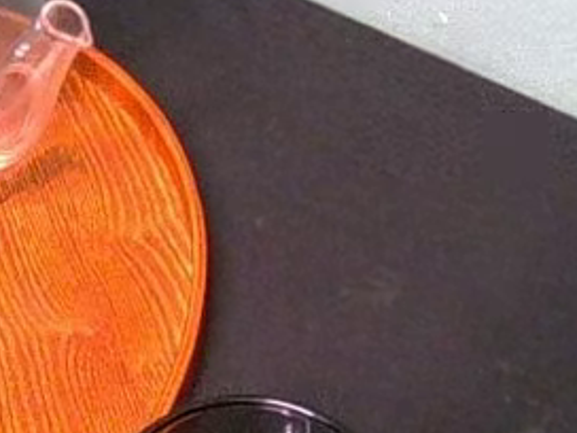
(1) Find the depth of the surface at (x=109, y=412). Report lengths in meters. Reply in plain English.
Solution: From the viewpoint of this photo, the surface at (x=109, y=412) is 0.238 meters away.
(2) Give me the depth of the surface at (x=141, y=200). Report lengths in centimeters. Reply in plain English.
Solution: The depth of the surface at (x=141, y=200) is 30.5 centimeters.
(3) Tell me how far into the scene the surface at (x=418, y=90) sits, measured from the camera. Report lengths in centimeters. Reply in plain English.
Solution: Seen from the camera, the surface at (x=418, y=90) lies at a depth of 37.0 centimeters.
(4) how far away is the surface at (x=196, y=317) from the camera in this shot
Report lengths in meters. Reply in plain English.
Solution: Relative to the camera, the surface at (x=196, y=317) sits at a depth of 0.247 meters.
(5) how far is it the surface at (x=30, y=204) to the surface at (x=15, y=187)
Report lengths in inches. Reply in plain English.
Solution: The real-world distance between the surface at (x=30, y=204) and the surface at (x=15, y=187) is approximately 0.4 inches.
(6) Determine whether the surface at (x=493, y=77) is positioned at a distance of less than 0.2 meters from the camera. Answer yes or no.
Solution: No.
